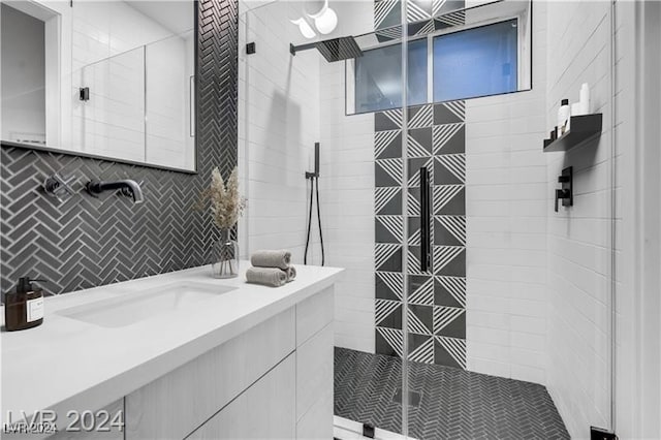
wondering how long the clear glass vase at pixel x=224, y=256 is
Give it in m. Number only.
0.19
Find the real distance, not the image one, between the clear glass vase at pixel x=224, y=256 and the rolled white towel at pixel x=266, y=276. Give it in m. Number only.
0.27
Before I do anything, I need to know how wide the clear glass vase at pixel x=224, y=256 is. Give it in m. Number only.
0.11
